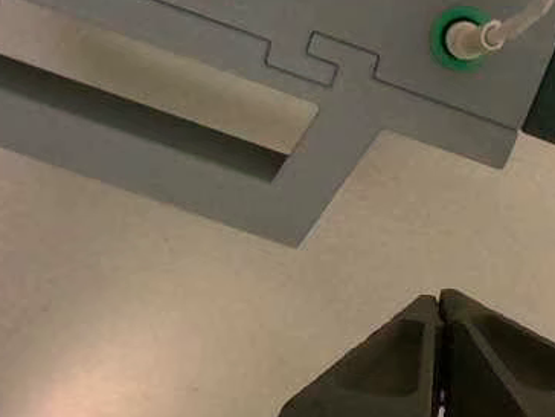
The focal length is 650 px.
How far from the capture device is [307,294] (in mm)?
263

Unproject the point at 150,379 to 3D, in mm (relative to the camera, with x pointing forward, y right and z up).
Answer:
(291, -52, -73)

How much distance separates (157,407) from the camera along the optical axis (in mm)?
294

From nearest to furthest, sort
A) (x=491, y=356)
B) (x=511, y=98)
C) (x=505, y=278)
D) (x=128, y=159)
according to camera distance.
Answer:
1. (x=491, y=356)
2. (x=511, y=98)
3. (x=128, y=159)
4. (x=505, y=278)

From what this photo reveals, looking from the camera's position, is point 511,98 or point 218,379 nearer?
point 511,98

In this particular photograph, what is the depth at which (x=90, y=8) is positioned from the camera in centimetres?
15.3

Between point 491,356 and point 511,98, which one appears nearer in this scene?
point 491,356

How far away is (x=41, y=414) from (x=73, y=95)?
18.5 cm

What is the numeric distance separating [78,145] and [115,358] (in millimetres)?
147

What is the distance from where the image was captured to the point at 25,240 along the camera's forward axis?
283 millimetres

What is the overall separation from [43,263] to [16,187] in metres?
0.033

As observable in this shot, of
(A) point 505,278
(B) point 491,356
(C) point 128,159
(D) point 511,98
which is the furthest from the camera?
(A) point 505,278

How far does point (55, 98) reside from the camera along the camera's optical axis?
6.71 inches

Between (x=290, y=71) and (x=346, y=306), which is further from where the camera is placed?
(x=346, y=306)

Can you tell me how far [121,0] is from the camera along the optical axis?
0.151m

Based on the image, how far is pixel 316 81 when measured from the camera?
14.8cm

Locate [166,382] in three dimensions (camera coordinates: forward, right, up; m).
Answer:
(0.289, -0.045, -0.074)

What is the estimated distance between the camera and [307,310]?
26.6 centimetres

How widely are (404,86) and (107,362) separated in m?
0.201

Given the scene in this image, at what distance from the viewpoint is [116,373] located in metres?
0.293

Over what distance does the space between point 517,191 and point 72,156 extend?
0.503ft

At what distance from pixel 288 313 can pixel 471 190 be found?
90mm

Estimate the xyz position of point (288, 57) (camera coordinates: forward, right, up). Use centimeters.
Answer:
(14.7, 0.3, 3.4)
